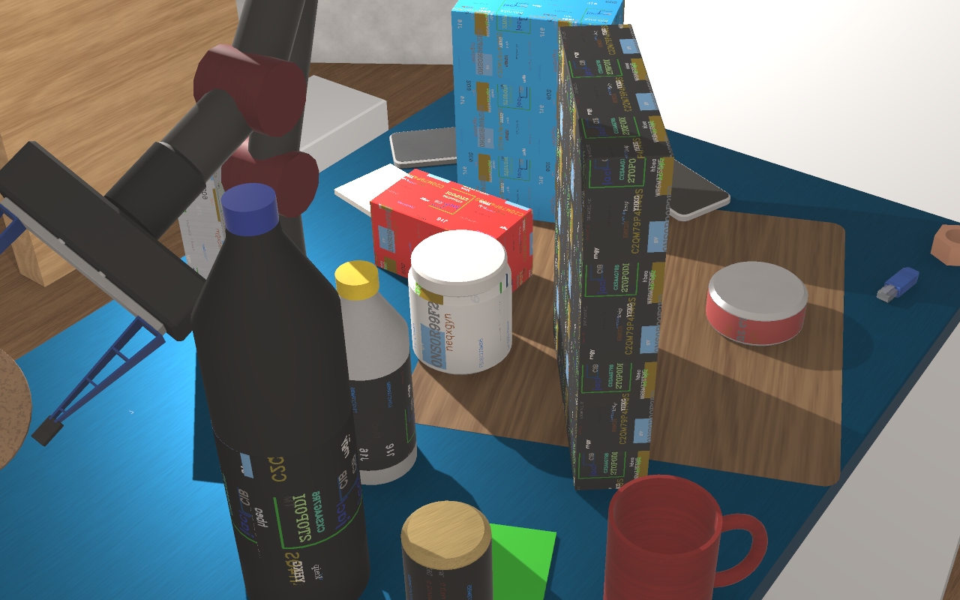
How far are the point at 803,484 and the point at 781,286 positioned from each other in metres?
0.208

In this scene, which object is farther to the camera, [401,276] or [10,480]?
[401,276]

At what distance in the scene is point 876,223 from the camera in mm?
1203

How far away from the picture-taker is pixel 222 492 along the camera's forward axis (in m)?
0.930

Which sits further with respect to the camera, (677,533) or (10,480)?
(10,480)

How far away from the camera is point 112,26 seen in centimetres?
257.5

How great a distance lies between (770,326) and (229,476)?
0.493 metres

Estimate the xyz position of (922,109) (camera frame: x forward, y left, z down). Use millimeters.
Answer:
(1359, -489, -211)

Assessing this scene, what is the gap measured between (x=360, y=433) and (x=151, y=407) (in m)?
0.212

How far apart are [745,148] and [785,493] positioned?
70.4 centimetres

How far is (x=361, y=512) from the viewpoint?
81.8cm

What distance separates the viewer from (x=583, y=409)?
2.866ft

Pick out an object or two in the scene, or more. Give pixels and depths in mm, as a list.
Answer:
- bottle [281, 409]: 715 mm

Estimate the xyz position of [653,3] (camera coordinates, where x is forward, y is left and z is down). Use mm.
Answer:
(1505, -213, -363)

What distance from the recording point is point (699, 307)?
3.610ft

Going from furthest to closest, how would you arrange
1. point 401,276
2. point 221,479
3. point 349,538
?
point 401,276
point 221,479
point 349,538

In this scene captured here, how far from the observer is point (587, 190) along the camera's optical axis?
0.764m

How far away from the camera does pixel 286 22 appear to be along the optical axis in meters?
0.868
